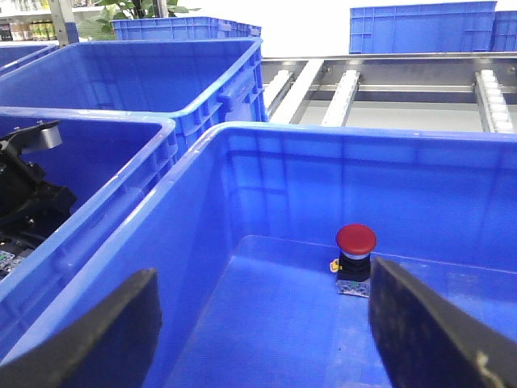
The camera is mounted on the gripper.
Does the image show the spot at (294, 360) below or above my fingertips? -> Below.
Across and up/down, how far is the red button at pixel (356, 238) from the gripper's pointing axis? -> Right 93mm / down 108mm.
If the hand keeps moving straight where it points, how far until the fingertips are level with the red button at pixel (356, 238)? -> 234mm.
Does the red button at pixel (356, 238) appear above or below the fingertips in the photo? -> Above.
